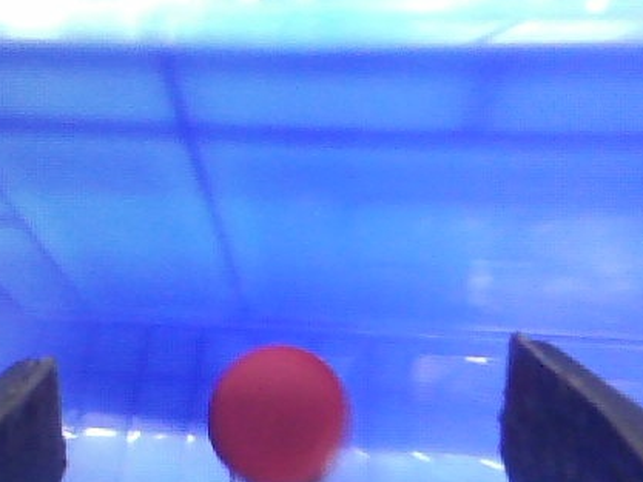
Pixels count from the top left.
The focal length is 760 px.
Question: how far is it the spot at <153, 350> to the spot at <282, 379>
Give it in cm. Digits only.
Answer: 10.6

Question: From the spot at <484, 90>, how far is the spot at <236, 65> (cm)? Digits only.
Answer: 5.9

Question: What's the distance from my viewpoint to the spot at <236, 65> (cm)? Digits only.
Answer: 17.9

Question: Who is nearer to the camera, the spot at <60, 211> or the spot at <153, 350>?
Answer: spot at <60, 211>

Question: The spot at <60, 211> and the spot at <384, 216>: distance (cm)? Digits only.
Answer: 10.4

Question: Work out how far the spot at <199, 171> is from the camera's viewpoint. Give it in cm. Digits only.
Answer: 21.8

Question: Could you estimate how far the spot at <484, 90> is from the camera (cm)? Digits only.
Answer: 18.3

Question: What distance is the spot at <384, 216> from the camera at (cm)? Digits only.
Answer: 23.2

